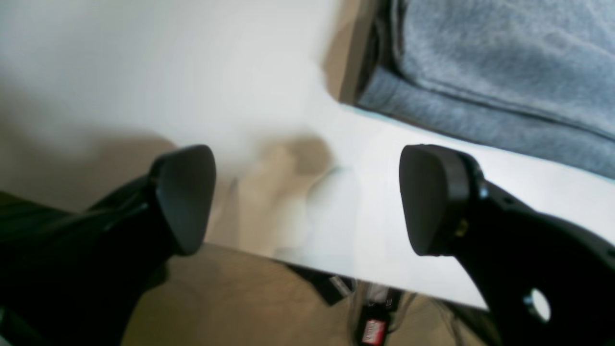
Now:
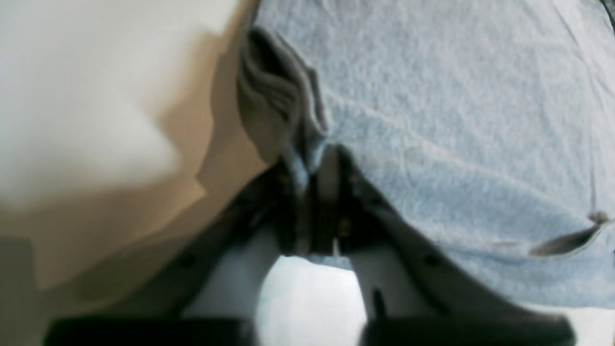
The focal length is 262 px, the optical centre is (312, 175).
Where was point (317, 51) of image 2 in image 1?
out of view
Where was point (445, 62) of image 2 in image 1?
out of view
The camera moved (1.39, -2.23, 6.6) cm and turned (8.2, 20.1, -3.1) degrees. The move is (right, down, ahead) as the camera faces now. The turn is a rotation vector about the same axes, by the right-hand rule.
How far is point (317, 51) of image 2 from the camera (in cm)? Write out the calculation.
In image 1: out of view, so can't triangulate
Depth ≈ 13.9 cm
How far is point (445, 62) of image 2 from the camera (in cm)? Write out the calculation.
In image 1: out of view, so can't triangulate
Depth ≈ 18.0 cm
